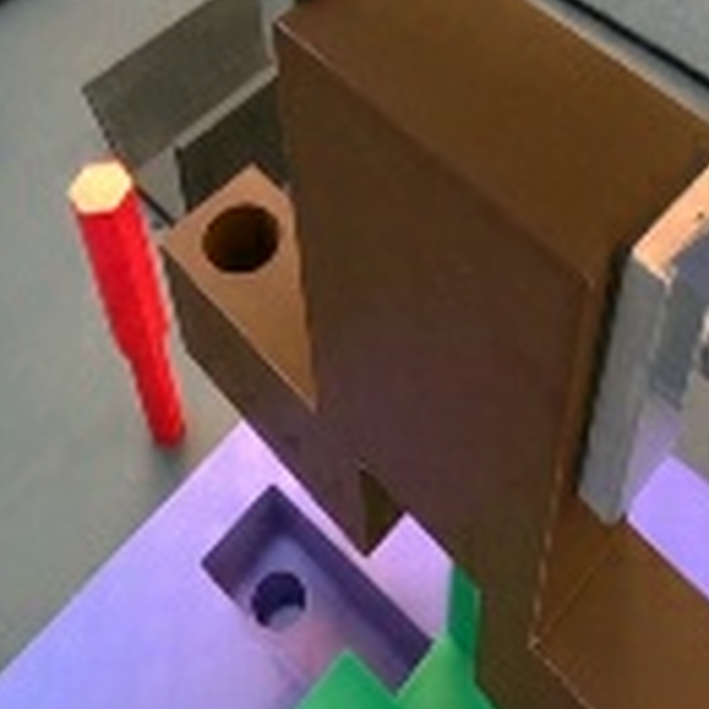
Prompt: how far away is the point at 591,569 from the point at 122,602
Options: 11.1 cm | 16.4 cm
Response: 16.4 cm

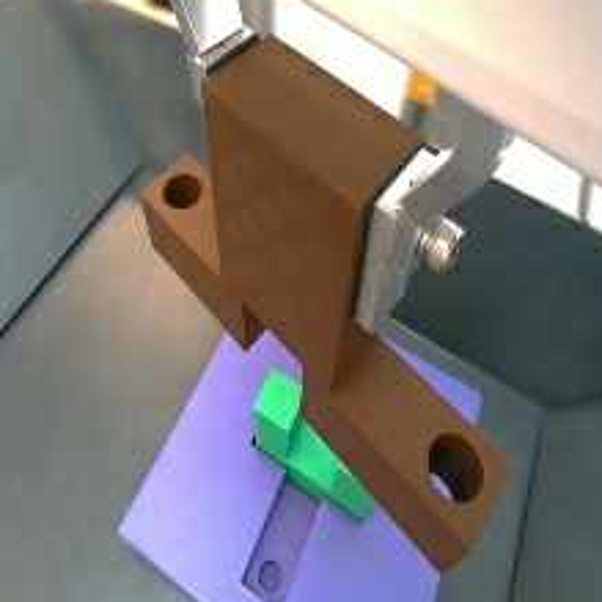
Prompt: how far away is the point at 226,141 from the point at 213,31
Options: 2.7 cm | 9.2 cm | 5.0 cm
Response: 2.7 cm

